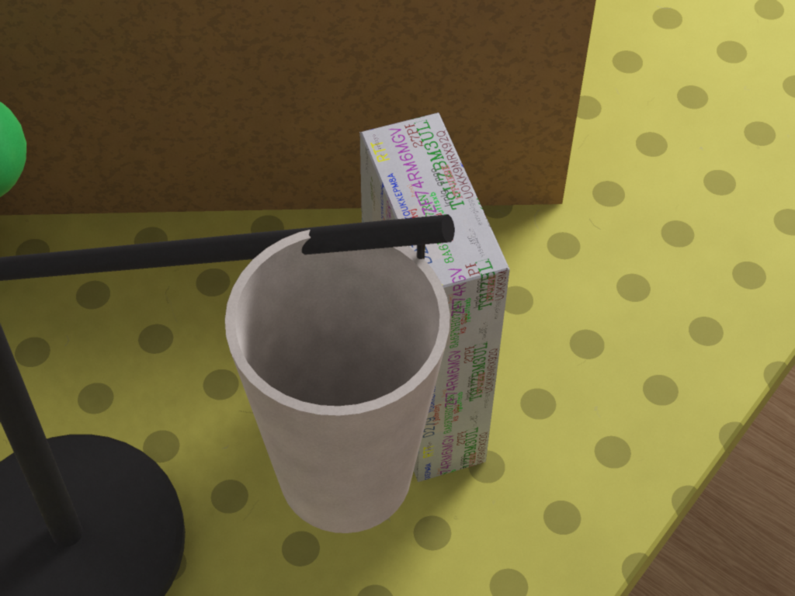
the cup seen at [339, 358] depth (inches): 20.0
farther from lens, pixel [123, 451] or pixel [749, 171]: pixel [749, 171]
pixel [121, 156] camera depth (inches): 31.6
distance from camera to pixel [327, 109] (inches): 30.5
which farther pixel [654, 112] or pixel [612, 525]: pixel [654, 112]
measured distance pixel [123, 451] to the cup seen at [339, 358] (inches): 10.7
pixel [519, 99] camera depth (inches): 30.5
